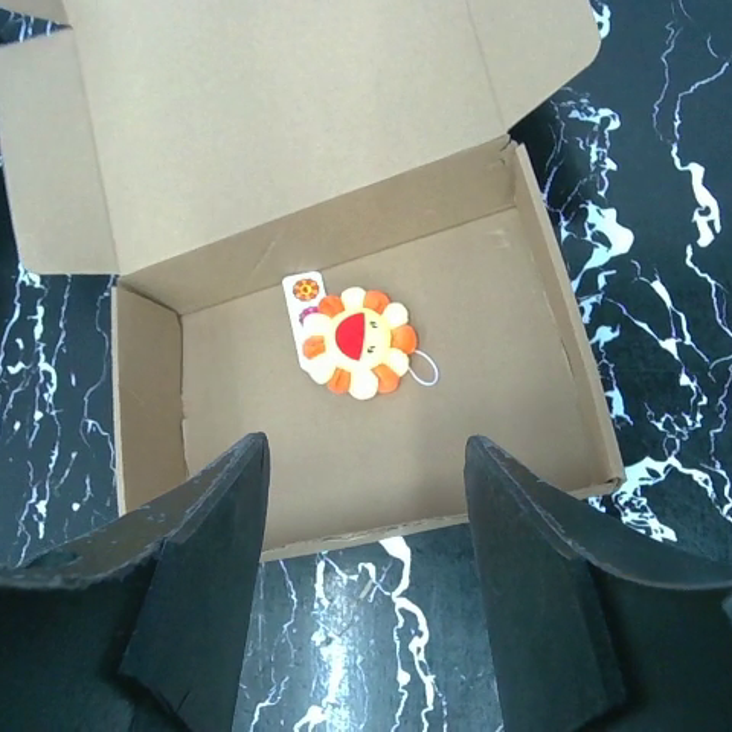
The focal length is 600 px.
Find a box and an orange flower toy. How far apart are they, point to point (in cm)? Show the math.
Box: at (202, 151), depth: about 36.1 cm
Orange flower toy: at (360, 342), depth: about 35.3 cm
Gap in the image plane: about 15.1 cm
Depth gap = 36.1 - 35.3 = 0.8 cm
Straight-line distance = sqrt(gap in the image plane^2 + depth gap^2) = sqrt(15.1^2 + 0.8^2) = 15.1 cm
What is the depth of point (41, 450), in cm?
44.1
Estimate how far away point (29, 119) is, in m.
0.39
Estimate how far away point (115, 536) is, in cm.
8.6
